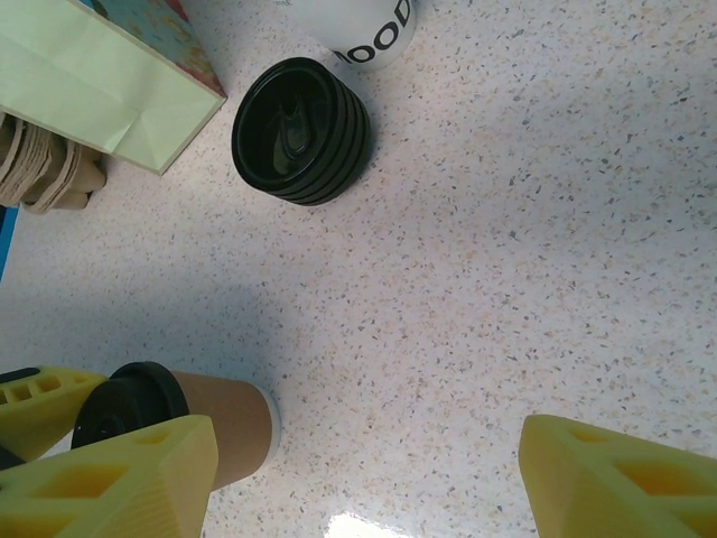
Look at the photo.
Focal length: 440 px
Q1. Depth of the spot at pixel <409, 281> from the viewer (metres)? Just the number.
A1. 0.275

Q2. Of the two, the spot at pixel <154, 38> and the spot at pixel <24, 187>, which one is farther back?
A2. spot at pixel <24, 187>

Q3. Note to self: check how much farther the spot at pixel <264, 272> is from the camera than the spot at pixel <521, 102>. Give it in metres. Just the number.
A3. 0.085

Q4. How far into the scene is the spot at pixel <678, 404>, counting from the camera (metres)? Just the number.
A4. 0.192

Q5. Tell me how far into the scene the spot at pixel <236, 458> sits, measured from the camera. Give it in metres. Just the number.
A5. 0.267

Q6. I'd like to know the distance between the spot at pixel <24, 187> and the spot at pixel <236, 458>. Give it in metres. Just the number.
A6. 0.386

